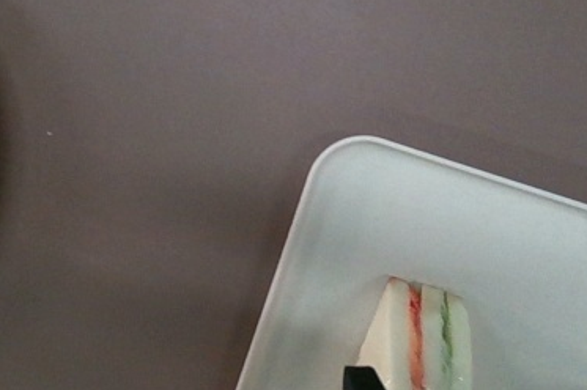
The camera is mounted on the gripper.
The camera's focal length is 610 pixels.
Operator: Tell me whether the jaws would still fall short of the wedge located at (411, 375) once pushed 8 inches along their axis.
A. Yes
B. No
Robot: B
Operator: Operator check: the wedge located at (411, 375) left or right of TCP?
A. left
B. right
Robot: B
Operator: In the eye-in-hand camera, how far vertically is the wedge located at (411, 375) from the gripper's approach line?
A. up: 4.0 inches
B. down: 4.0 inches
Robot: B
